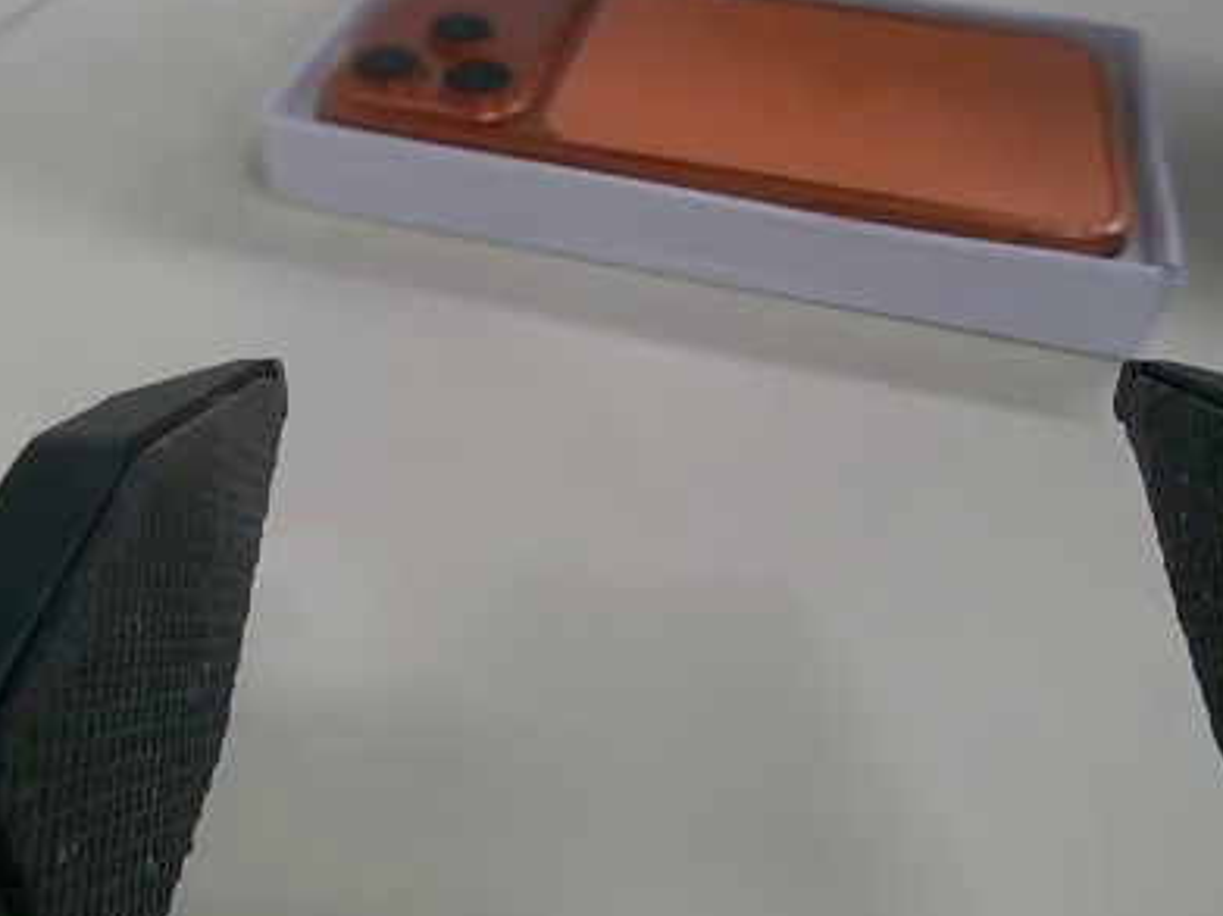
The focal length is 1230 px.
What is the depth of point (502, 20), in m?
0.26
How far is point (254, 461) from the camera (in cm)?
9.5
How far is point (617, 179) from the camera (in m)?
0.23
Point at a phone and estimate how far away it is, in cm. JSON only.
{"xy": [889, 117], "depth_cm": 24.2}
